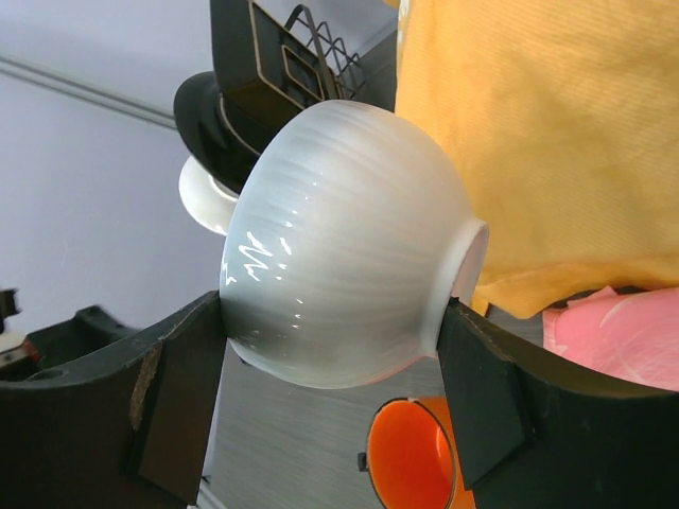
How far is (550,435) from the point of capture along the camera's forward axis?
0.068m

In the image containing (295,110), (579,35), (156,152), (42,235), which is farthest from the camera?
(156,152)

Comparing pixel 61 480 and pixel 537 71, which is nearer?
pixel 61 480

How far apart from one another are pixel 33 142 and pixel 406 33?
742 millimetres

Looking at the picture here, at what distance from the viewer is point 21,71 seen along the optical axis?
0.727m

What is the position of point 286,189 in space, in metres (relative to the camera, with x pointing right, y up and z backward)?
(-0.016, 0.019, -0.125)

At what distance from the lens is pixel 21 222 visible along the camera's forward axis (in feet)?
2.325

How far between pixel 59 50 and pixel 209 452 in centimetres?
76.6

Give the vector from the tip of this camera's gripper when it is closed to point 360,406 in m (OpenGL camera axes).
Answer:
(0.025, -0.157, -0.325)

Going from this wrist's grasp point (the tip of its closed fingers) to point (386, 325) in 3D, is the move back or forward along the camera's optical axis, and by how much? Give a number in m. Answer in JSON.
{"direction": "back", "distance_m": 0.021}

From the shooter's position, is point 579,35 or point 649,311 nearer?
point 579,35

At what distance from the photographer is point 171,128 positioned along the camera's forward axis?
874 mm

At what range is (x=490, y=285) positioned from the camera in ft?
0.999

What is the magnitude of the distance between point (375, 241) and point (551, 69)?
0.522 feet

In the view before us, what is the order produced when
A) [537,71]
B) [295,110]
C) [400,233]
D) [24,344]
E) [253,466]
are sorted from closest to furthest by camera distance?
[400,233] < [537,71] < [24,344] < [295,110] < [253,466]

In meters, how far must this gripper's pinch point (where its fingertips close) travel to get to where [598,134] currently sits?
0.168

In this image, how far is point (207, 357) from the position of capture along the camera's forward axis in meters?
0.119

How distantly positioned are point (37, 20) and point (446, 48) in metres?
0.692

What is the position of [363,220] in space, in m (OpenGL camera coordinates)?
(0.006, 0.010, -0.122)

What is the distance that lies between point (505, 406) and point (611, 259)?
0.644 ft

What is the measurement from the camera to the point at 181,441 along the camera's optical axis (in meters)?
0.101

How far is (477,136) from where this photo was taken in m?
0.262

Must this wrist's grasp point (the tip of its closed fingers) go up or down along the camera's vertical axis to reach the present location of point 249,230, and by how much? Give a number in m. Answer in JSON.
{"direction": "up", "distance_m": 0.025}

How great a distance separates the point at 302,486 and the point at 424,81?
1.657 feet

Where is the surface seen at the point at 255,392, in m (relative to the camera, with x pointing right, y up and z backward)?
(-0.143, -0.231, -0.689)

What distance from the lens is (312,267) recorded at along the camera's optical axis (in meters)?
0.120
